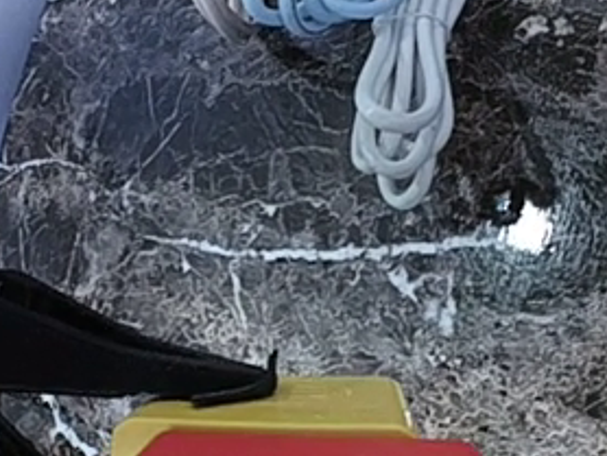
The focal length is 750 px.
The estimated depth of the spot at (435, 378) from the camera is three hundred nineteen millimetres.
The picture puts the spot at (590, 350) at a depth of two hundred seventy-six millimetres.
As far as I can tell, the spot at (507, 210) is three hundred twelve millimetres from the camera.
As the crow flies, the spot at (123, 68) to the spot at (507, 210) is three hundred twenty-eight millimetres.
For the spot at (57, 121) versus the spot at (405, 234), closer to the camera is the spot at (405, 234).
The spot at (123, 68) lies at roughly five hundred thirty-one millimetres from the camera.
